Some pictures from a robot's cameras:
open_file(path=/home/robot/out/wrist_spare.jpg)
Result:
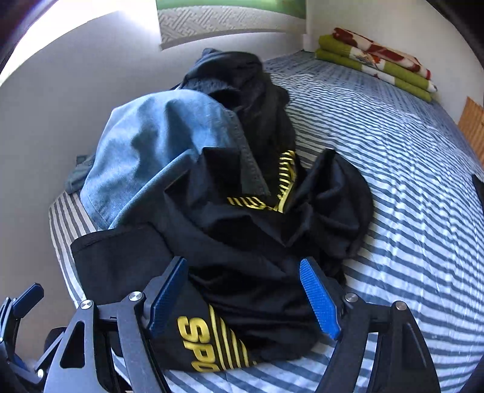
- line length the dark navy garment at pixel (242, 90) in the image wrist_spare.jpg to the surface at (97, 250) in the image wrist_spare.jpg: 25.6 centimetres
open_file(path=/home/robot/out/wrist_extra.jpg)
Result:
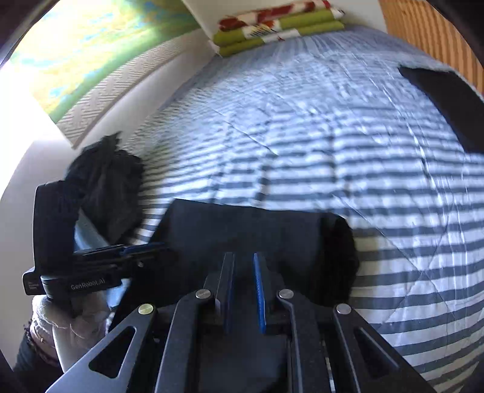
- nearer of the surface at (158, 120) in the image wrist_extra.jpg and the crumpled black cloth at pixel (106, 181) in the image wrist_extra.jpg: The crumpled black cloth at pixel (106, 181) in the image wrist_extra.jpg
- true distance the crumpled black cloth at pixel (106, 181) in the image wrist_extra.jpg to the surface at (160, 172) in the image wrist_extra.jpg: 12.5 centimetres
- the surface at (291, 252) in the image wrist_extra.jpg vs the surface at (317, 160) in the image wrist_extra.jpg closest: The surface at (291, 252) in the image wrist_extra.jpg
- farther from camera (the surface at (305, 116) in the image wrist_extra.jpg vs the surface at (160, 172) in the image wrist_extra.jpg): The surface at (160, 172) in the image wrist_extra.jpg
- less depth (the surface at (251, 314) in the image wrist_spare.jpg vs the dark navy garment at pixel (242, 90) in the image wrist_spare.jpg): The surface at (251, 314) in the image wrist_spare.jpg
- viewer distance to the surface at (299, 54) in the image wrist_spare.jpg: 106.1 centimetres
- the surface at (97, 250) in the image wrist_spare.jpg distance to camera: 13.8 centimetres
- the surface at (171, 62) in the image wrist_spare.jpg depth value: 44.4 centimetres
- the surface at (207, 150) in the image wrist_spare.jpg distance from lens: 18.0 centimetres
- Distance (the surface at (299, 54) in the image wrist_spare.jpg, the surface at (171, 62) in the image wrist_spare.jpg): 120.2 centimetres
